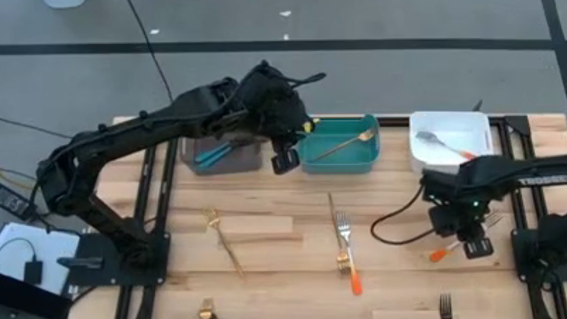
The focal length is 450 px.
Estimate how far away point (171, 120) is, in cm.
69.6
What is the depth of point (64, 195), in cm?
66.5
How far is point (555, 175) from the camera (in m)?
0.721
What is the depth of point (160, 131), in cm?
69.1
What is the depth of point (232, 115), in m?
0.716
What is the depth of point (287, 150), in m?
0.833
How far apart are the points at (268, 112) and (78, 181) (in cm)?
32.9
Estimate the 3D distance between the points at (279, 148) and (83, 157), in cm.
33.0
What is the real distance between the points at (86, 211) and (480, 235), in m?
0.749
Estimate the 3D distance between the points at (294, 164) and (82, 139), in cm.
34.3
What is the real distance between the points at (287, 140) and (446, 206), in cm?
35.9
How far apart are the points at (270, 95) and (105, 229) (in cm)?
39.9
